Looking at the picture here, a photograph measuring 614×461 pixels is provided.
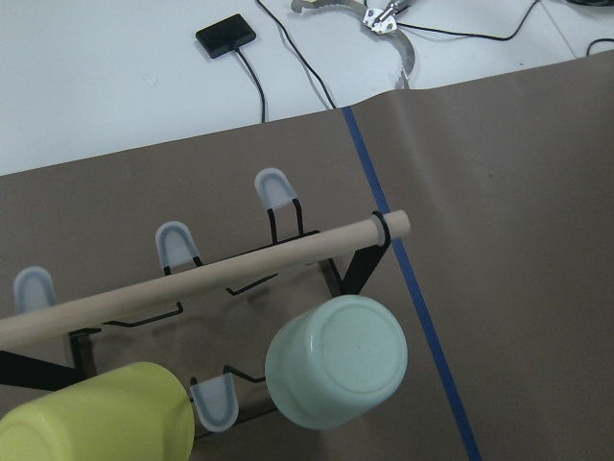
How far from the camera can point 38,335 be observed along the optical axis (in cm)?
21.3

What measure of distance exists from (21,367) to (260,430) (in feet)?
0.59

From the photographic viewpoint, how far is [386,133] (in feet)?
1.51

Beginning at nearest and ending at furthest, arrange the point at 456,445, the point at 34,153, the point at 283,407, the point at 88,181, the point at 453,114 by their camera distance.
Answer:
the point at 283,407 < the point at 456,445 < the point at 88,181 < the point at 453,114 < the point at 34,153

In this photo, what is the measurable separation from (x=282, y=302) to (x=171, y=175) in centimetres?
16.9

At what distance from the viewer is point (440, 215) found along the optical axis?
1.408ft

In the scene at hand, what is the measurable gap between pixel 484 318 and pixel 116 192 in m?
0.36

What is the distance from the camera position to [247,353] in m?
0.38

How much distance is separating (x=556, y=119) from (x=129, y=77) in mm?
535

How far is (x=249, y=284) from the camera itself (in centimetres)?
39.7

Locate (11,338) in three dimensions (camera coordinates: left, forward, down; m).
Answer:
(0.138, 0.208, 0.050)

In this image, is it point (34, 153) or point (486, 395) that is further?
point (34, 153)

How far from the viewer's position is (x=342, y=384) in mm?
194

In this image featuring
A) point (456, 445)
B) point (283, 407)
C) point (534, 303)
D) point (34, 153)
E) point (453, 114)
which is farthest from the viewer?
point (34, 153)

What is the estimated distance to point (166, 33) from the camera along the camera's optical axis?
2.093 ft

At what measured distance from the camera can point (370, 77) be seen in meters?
0.62

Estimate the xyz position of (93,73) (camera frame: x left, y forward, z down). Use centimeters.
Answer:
(29.2, 60.8, -21.7)

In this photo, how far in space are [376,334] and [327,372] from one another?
2.8cm

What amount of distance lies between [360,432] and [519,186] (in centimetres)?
28.0

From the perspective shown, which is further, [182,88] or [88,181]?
[182,88]

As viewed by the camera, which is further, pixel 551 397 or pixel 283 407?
pixel 551 397

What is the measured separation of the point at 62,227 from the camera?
41.6 cm

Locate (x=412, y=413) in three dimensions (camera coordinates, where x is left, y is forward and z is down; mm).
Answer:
(-86, 362, 147)
